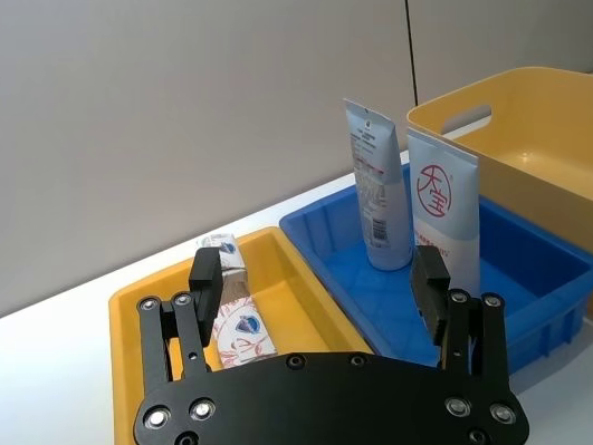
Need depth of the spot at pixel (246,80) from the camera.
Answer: 53.5 cm
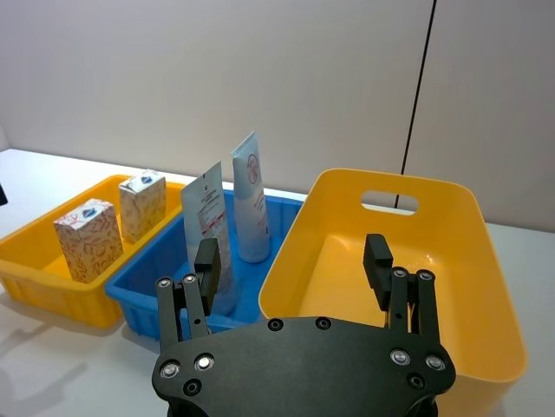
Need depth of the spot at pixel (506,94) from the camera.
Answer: 48.0 cm
